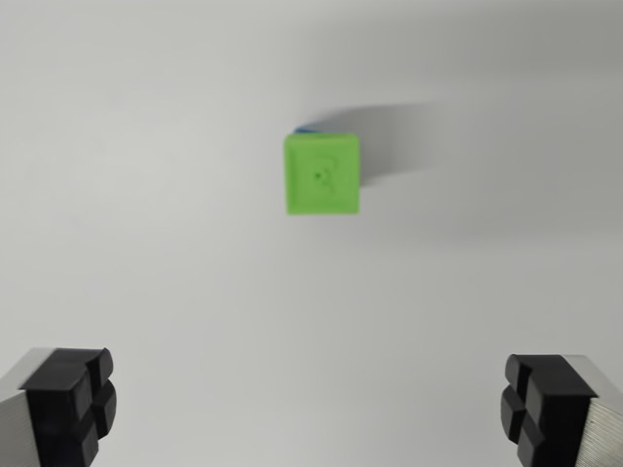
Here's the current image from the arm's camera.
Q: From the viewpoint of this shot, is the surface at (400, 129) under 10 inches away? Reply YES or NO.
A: NO
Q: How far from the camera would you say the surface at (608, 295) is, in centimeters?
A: About 49.5 centimeters from the camera.
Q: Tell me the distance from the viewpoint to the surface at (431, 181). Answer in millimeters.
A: I'd say 464 millimeters.
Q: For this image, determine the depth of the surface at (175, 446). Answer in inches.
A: Estimated at 21.6 inches.
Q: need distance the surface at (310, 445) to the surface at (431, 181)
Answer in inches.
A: 12.5 inches
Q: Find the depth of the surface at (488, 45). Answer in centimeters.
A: The surface at (488, 45) sits about 43.1 centimeters away.
